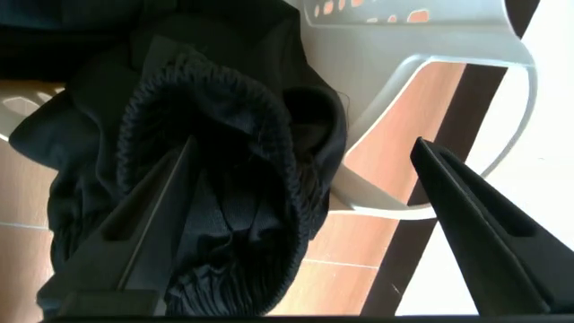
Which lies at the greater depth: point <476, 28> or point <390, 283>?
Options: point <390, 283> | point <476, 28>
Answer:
point <390, 283>
